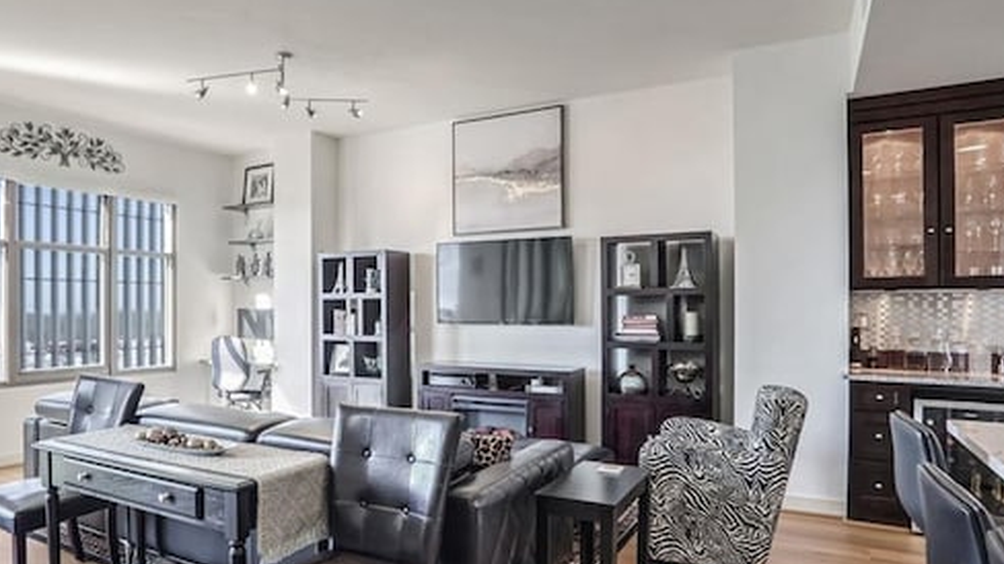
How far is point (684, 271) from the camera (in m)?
4.910
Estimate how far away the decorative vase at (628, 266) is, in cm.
518.0
